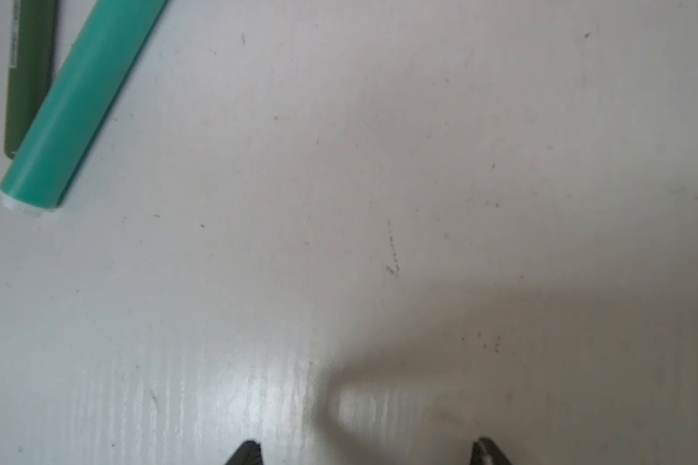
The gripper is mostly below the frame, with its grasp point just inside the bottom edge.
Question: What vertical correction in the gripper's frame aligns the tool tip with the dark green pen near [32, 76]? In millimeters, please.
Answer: Move the gripper 83 mm up.

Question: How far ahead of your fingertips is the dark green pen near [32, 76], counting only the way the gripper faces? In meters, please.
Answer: I'd say 0.082 m.

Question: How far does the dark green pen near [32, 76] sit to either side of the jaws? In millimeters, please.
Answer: That's 121 mm to the left.

